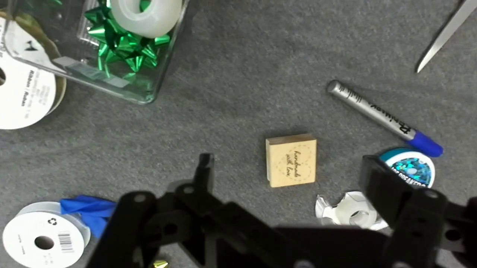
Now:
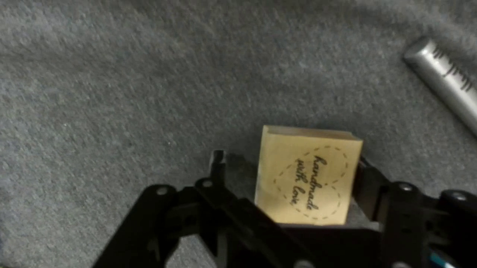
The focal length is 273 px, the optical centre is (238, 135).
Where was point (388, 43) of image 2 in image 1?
[318, 85]
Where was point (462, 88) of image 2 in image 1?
[357, 101]
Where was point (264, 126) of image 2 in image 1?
[266, 140]
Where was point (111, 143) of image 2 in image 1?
[185, 167]
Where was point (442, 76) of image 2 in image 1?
[346, 98]
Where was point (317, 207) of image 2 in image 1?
[300, 175]
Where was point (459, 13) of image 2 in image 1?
[349, 64]
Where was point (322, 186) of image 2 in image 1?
[300, 164]
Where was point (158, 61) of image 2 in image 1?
[203, 121]
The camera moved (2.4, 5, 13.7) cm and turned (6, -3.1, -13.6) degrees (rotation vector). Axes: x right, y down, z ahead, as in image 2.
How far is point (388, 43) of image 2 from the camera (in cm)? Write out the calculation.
Match in image 1: (318, 85)
Lens distortion: small
Without the rotation = (318, 85) rotated by (-6, 3.1, 13.6) degrees = (340, 135)
Parallax in y = 135 - 43 = 92 px
Pixels from centre = 135 - 135 = 0 px
Depth = (focal length × move down - pixels from centre × move ahead) / parallax = (273 × 5 - 0 × 13.7) / 92 = (1365 - 0) / 92 = 1365 / 92 = 14.8 cm
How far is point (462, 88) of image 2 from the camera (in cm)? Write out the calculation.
Match in image 1: (357, 101)
Lens distortion: small
Without the rotation = (357, 101) rotated by (-6, 3.1, 13.6) degrees = (376, 160)
Parallax in x = 376 - 462 = -86 px
Pixels from centre = 376 - 238 = 138 px
Depth = (focal length × move right - pixels from centre × move ahead) / parallax = (273 × 2.4 - 138 × 13.7) / (-86) = (655.2 - 1890.6) / (-86) = -1235.4 / (-86) = 14.4 cm
